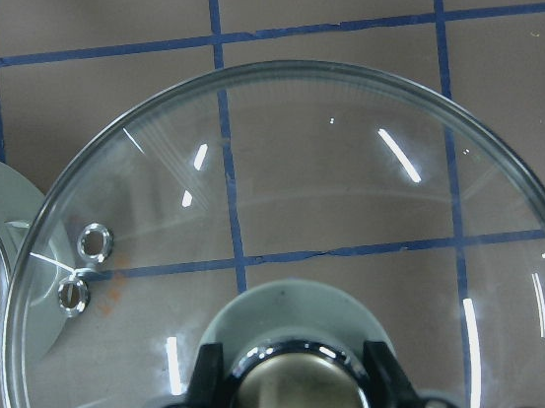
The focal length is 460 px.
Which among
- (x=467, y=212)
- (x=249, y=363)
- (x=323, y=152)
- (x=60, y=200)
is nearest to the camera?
(x=249, y=363)

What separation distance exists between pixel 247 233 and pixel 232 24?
22.1cm

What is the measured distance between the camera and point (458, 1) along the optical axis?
483mm

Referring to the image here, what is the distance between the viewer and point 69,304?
8.50 inches

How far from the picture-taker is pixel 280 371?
130 millimetres

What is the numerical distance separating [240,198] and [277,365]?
1.142ft

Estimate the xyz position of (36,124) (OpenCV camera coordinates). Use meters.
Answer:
(-0.251, -0.085, 0.480)

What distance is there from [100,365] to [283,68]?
1.165 feet

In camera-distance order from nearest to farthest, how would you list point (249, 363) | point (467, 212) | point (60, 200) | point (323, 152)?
point (249, 363)
point (60, 200)
point (323, 152)
point (467, 212)

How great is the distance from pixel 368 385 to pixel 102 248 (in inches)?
5.75

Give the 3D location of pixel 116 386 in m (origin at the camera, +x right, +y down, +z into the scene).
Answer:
(-0.145, 0.170, 0.423)

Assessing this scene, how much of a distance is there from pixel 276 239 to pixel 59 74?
290 millimetres

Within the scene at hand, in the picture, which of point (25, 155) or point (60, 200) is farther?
point (25, 155)

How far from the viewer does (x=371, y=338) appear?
5.95 inches

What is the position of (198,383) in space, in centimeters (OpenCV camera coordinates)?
(-2.1, 5.0, 12.8)

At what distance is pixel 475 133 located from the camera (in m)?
0.189

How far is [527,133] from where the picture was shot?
1.603 ft

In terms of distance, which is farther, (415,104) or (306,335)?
(415,104)

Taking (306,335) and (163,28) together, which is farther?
(163,28)

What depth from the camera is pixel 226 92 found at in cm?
20.5

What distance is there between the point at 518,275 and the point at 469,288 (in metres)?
0.054

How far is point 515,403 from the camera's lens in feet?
1.235

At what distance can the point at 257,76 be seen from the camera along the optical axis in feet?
0.652
